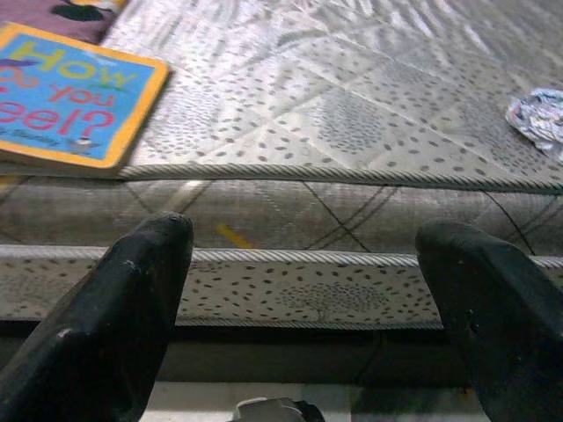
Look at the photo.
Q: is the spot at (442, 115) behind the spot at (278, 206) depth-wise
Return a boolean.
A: true
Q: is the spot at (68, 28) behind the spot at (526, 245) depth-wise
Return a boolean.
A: true
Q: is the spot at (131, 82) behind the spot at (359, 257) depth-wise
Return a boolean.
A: true
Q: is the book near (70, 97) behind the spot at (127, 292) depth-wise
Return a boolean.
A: true
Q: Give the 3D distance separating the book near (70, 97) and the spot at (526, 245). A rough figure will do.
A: approx. 42 centimeters
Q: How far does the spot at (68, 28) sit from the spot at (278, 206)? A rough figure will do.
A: approx. 35 centimeters
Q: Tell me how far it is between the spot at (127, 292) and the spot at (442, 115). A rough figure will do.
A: approx. 36 centimeters
